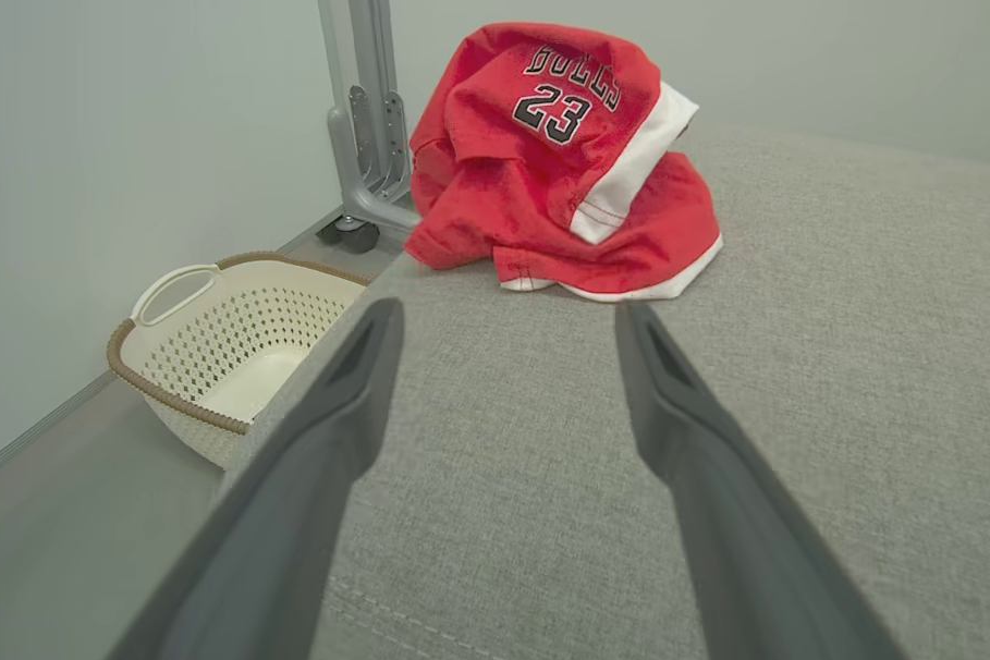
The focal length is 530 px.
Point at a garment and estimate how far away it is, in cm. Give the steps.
Location: (553, 188)
Opposite edges: (412, 143), (699, 177)
Span in the image = sqrt((699 - 412)**2 + (177 - 143)**2) = 289 px
True span ~ 16.9 cm
Depth = focal length * true span / span in the image = 530 * 16.9 / 289 = 31.0 cm
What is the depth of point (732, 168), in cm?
39.2
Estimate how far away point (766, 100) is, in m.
0.731
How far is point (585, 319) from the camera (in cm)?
26.4
